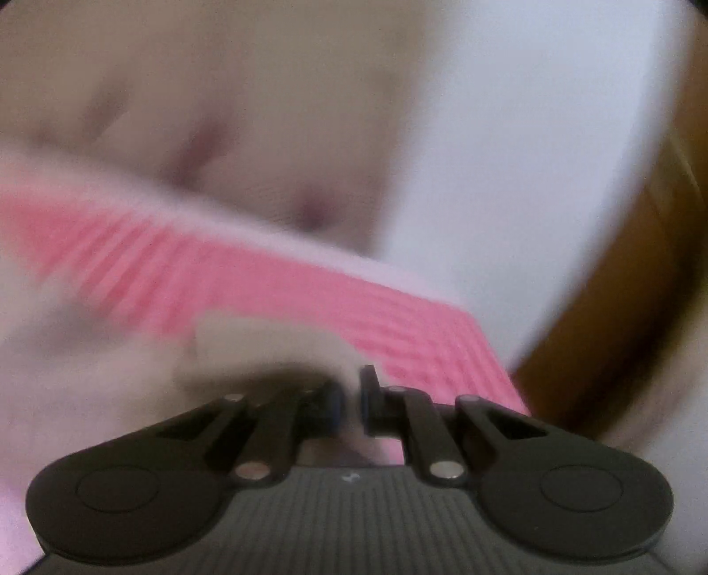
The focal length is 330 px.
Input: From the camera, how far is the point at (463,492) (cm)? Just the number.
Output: 4.9
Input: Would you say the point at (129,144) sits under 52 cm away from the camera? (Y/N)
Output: Y
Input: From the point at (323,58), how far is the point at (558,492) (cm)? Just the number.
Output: 37.7
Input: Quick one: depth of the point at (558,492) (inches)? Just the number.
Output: 1.6
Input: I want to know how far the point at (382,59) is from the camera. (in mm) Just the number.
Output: 295
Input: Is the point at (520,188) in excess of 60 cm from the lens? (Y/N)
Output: N
